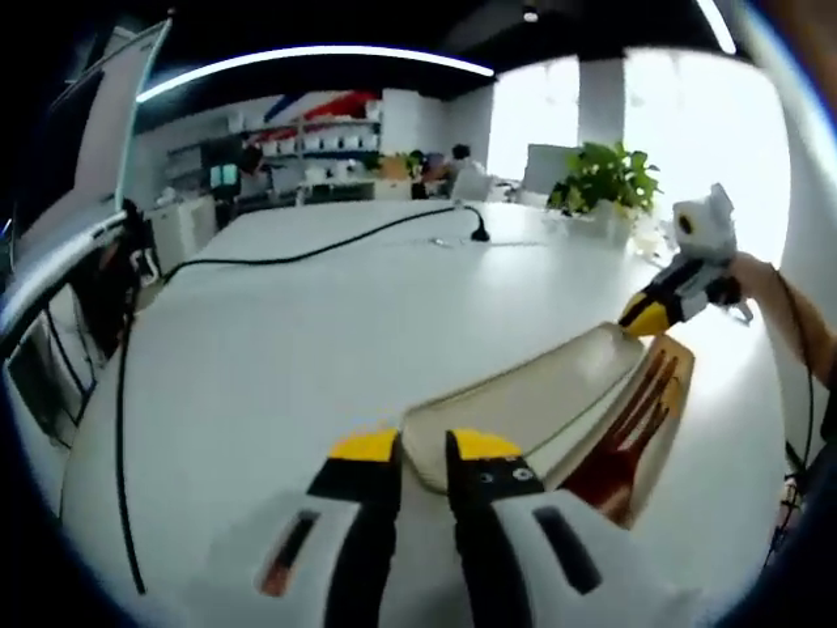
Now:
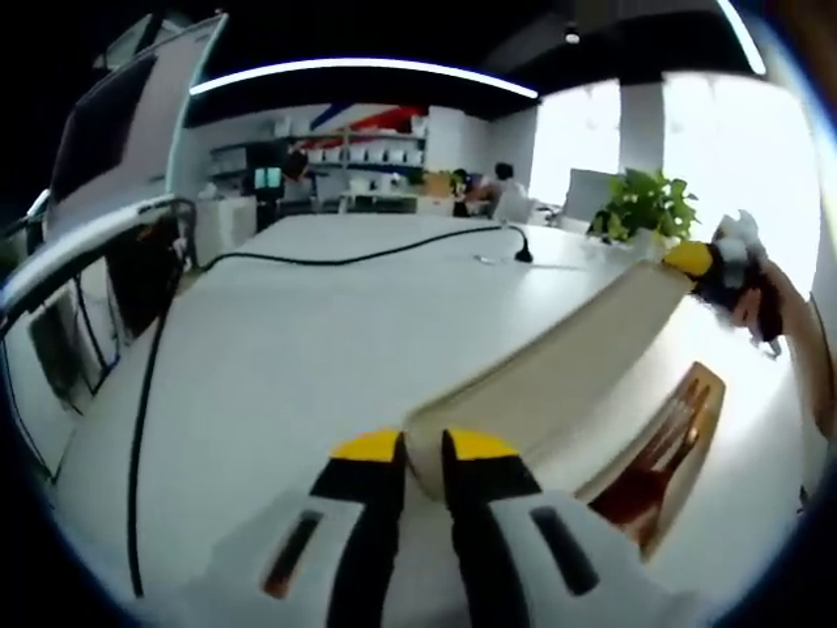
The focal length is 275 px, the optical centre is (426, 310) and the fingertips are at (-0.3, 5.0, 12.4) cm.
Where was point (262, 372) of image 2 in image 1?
[231, 378]
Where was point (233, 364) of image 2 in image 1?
[203, 373]
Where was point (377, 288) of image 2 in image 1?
[334, 281]
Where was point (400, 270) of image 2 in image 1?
[359, 261]
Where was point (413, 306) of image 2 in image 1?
[371, 297]
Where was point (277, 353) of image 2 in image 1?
[244, 358]
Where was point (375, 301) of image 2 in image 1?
[334, 295]
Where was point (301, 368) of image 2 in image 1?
[268, 370]
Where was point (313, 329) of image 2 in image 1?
[275, 329]
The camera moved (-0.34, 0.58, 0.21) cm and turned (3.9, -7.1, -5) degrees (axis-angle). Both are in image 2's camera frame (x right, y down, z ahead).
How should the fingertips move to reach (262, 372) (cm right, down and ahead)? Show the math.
Match in image 1: (231, 378)
Lens distortion: too large to triangulate
Depth by eye ≈ 15.7 cm
Right of the camera ≈ -11.1 cm
Down from the camera ≈ 4.2 cm
Offset = (right, down, depth) - fingertips = (-11.1, 4.2, 15.7) - (-0.3, 5.0, 12.4) = (-10.8, -0.8, 3.3) cm
Would the fingertips close on that exact spot? no
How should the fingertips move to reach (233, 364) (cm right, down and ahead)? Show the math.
Match in image 1: (203, 373)
Lens distortion: too large to triangulate
Depth by eye ≈ 15.8 cm
Right of the camera ≈ -13.9 cm
Down from the camera ≈ 3.9 cm
Offset = (right, down, depth) - fingertips = (-13.9, 3.9, 15.8) - (-0.3, 5.0, 12.4) = (-13.6, -1.1, 3.4) cm
Would the fingertips close on that exact spot? no
